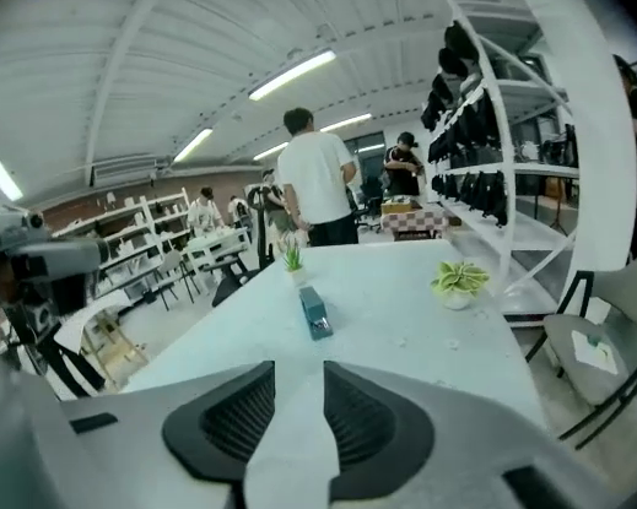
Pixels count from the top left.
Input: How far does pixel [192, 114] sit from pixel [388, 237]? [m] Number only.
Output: 4.14
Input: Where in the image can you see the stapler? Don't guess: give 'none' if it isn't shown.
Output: [313, 309]
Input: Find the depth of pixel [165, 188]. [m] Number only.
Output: 3.45
